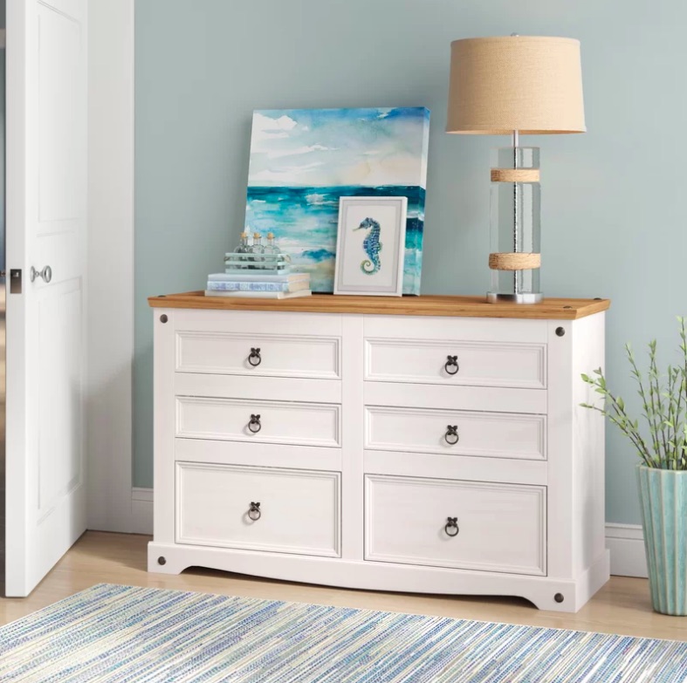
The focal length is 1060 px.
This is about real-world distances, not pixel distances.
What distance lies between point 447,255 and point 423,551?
3.16 ft

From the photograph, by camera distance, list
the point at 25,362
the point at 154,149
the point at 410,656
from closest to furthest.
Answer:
the point at 410,656 < the point at 25,362 < the point at 154,149

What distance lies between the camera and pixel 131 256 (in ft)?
12.2

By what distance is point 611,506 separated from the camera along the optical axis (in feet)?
10.9

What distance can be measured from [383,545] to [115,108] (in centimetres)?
179

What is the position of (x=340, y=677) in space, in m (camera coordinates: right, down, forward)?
(-0.01, 0.78, 2.46)

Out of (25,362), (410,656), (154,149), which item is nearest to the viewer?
(410,656)

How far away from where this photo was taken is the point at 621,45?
3.20 m

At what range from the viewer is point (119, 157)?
3711mm

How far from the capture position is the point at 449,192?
3.40m

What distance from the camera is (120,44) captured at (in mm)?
3670

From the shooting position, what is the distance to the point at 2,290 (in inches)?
164

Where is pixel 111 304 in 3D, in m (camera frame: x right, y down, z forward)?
(-0.82, -0.13, 3.76)

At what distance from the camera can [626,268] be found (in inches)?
128

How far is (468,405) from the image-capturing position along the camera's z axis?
296 cm

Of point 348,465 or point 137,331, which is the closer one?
point 348,465

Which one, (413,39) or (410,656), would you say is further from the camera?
(413,39)

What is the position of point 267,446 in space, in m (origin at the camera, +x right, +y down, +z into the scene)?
(-0.23, 0.31, 3.16)

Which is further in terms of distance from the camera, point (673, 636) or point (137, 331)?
point (137, 331)

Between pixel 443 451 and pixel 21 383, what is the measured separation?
1.24 meters

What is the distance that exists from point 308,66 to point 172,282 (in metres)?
0.88

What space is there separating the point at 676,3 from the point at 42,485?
2415 mm

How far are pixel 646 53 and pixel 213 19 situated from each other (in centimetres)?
144
